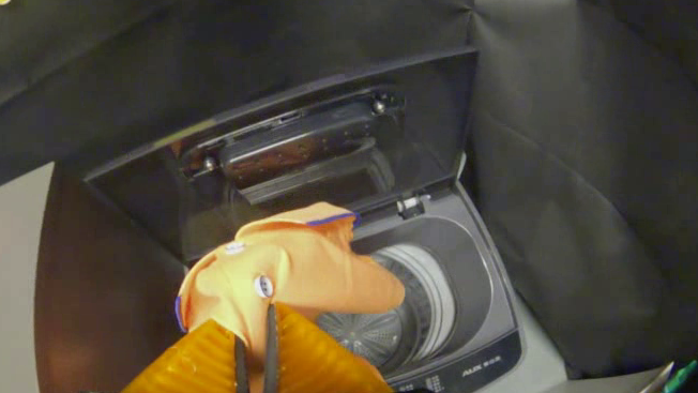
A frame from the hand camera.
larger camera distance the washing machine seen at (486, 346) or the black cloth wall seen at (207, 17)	the black cloth wall
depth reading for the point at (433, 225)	44 cm
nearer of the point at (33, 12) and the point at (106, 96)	the point at (33, 12)
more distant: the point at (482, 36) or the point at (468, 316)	the point at (482, 36)
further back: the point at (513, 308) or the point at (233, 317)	the point at (513, 308)
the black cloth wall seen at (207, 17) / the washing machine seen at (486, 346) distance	69 cm
